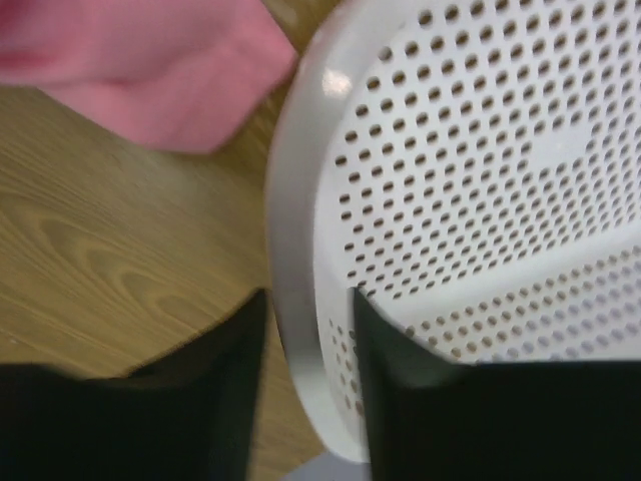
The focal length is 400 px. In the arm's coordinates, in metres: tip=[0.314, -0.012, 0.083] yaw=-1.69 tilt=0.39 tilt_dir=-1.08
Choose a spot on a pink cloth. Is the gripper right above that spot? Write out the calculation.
Pink cloth: pixel (170, 74)
Spot straight below the gripper: (272, 213)
Error right in the picture ≈ -0.032 m
Error up in the picture ≈ 0.067 m
Picture right, in the arm's axes = (cos(yaw), sin(yaw)) = (cos(-1.69), sin(-1.69)) = (-0.119, -0.993)
Picture up, in the arm's axes = (-sin(yaw), cos(yaw)) = (0.993, -0.119)
Move = error right × picture right + error up × picture up = -0.032 × (-0.119, -0.993) + 0.067 × (0.993, -0.119) = (0.070, 0.024) m
Goal = tip + move = (0.314, -0.012) + (0.070, 0.024) = (0.384, 0.012) m
Length of the move = √(0.070² + 0.024²) = 0.074 m
Lined up (within 0.02 m)? 0.074 ≥ 0.02, so no
